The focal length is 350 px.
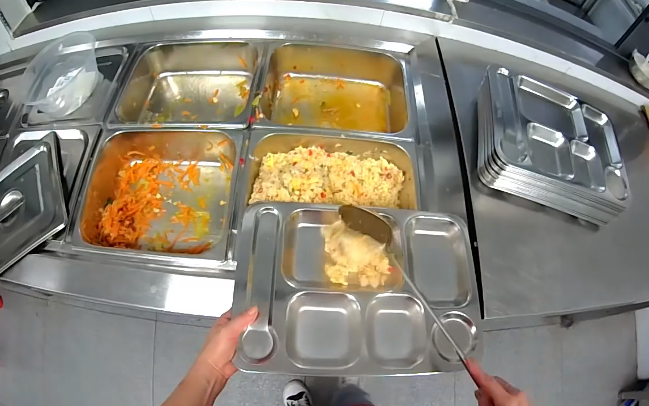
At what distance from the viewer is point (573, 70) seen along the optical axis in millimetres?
867

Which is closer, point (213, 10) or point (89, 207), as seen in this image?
point (89, 207)

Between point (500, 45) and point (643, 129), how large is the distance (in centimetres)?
106.5

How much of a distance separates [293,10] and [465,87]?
47.0 cm

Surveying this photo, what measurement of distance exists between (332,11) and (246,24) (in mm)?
223

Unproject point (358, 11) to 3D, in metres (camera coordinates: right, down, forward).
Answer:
(0.079, -0.492, 0.796)

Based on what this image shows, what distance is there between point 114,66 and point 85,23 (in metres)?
0.271

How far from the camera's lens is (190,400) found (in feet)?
1.168

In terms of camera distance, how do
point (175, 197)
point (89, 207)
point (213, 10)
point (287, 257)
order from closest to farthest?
1. point (287, 257)
2. point (89, 207)
3. point (175, 197)
4. point (213, 10)

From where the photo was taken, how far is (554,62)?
83.0 cm

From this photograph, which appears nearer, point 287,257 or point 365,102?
point 287,257

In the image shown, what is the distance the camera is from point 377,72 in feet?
2.631

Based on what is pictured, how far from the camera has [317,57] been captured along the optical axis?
802 millimetres

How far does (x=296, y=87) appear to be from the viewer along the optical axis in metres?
0.828

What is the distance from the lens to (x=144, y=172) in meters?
0.705

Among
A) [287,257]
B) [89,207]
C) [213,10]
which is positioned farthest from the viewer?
[213,10]

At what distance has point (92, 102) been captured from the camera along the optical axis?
2.237ft

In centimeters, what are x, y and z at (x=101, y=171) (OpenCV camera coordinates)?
(-48.4, -7.5, 64.2)

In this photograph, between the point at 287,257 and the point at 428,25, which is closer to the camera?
the point at 287,257

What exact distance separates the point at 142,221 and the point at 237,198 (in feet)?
0.794

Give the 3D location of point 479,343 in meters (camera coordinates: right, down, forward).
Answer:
(0.235, 0.211, 0.460)

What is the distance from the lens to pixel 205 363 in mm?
412

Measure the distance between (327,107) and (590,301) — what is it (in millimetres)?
751
